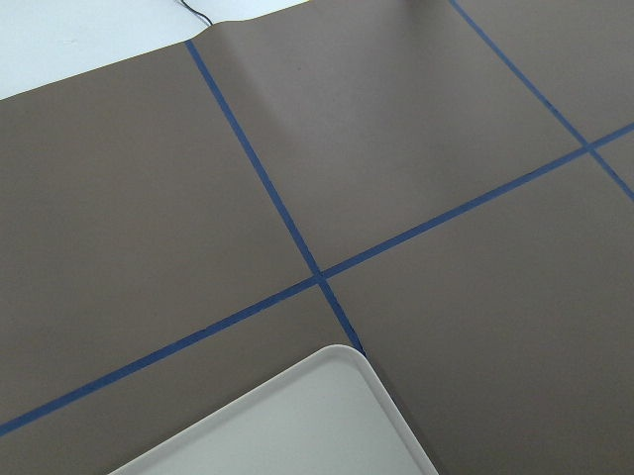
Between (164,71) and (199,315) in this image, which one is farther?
(164,71)

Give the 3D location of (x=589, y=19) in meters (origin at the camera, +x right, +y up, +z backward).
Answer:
(0.422, 0.343, -0.710)

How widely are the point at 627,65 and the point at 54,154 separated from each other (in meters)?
0.80

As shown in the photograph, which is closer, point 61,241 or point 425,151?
point 61,241

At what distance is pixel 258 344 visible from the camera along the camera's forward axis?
47.2 cm

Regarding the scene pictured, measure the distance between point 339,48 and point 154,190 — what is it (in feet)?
1.08

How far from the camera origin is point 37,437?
42.5 cm

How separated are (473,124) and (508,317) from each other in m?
0.26

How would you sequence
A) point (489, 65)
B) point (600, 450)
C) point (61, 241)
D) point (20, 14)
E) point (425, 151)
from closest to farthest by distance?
point (600, 450), point (61, 241), point (425, 151), point (489, 65), point (20, 14)

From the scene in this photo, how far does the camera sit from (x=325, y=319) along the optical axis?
48.7cm

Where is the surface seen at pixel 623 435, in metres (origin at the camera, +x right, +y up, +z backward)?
(0.302, -0.193, -0.451)

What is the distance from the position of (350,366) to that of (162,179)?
1.008 ft

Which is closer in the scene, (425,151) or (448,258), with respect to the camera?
(448,258)

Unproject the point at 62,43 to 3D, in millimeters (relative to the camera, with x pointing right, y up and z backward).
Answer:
(-427, 331, -768)

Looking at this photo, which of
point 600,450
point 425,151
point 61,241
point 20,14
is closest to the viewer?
point 600,450

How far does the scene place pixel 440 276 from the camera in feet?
1.69

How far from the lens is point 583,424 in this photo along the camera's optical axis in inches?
17.90

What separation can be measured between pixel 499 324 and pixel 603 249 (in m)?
0.17

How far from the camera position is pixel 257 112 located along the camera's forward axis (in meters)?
0.60

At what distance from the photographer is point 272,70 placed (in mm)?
631

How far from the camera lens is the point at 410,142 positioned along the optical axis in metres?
0.59

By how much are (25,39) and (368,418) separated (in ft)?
2.66

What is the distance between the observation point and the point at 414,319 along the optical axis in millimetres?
492
